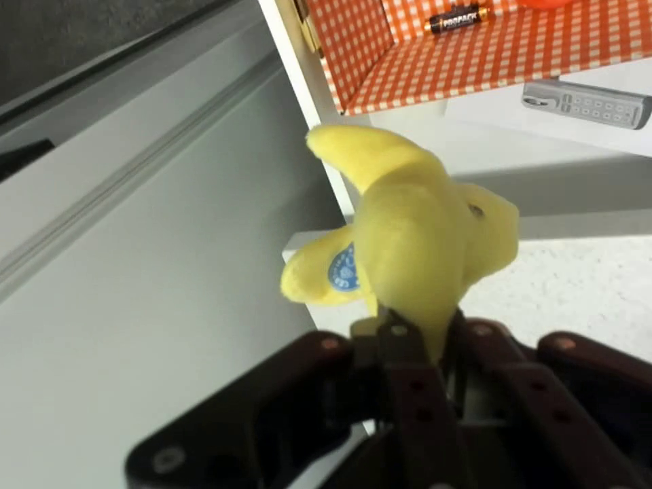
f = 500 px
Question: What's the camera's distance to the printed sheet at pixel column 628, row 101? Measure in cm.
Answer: approximately 39.9cm

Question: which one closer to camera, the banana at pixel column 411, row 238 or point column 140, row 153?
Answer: the banana at pixel column 411, row 238

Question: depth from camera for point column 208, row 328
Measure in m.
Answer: approximately 0.468m

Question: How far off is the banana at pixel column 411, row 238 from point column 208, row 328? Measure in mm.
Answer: approximately 357mm

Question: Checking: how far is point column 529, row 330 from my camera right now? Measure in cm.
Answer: approximately 38.2cm

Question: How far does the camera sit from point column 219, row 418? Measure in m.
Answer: approximately 0.095m

